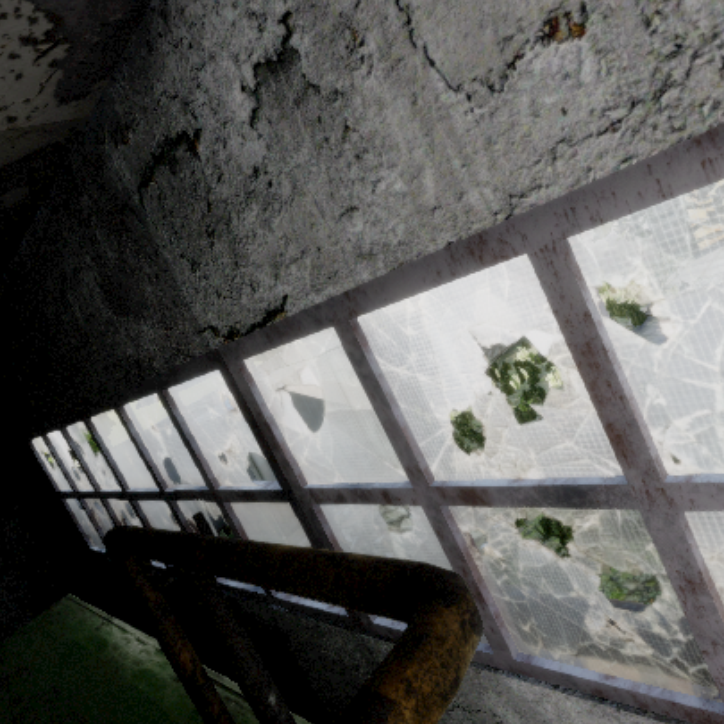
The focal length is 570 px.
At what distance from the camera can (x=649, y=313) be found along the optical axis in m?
17.4

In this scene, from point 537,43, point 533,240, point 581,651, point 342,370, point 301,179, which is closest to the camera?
point 537,43

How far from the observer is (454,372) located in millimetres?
18055

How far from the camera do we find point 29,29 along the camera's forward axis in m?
2.72

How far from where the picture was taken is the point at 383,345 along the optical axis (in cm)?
2266

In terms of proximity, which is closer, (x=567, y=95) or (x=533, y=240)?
(x=567, y=95)

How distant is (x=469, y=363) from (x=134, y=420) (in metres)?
15.0

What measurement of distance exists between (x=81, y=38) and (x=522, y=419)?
12.7 m

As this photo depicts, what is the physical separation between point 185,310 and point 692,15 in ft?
11.4

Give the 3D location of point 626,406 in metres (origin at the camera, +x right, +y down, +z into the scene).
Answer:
(1.03, 0.17, 2.24)

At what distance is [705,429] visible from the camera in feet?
31.7

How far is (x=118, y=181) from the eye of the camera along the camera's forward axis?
13.1 feet

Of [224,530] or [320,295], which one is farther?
[224,530]

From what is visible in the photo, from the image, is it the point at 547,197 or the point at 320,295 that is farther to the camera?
the point at 320,295

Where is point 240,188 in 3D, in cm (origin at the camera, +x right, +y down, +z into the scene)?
(-68, -97, 314)

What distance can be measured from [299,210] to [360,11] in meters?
0.98

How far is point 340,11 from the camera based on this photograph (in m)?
2.25

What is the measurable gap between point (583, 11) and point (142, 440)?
5.86 metres

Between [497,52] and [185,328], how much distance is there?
10.1 feet

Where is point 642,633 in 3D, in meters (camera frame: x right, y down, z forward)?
(2.52, 2.43, 5.22)

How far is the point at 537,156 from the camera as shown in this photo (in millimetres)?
1989

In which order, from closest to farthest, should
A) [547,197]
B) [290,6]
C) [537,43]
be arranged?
[537,43] < [547,197] < [290,6]

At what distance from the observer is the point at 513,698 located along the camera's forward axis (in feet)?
11.6
